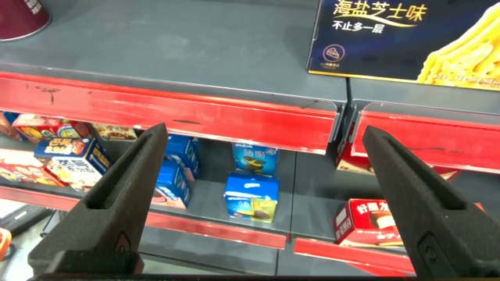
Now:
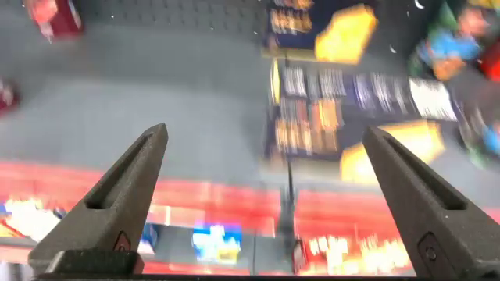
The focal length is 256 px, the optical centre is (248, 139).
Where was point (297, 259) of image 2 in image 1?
[340, 223]
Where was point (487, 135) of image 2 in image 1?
out of view
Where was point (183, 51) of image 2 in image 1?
out of view
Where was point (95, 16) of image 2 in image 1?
out of view
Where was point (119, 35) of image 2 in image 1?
out of view
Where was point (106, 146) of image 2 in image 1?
[134, 57]
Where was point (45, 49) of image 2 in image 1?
out of view
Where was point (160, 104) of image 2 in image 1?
[194, 18]
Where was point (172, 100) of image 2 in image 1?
[207, 15]
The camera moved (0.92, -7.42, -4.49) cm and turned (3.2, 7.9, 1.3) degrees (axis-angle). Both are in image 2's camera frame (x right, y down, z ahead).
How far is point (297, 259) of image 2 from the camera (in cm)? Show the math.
Match in image 1: (340, 223)
Lens distortion: small
With the camera's turn undone = (340, 223) rotated by (-3.2, -7.9, -1.3) degrees = (305, 234)
Parallax in y = 234 - 259 = -25 px
Pixels from centre = 234 - 139 = 95 px
Depth = (focal length · move down - pixels from centre · move ahead) / parallax = (256 · (-7.42) - 95 · (-4.49)) / (-25) = (-1899.52 - (-426.55)) / (-25) = -1472.97 / (-25) = 58.9 cm
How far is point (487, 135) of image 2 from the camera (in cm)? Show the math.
Match in image 1: out of view, so can't triangulate
Depth by eye ≈ 29.5 cm
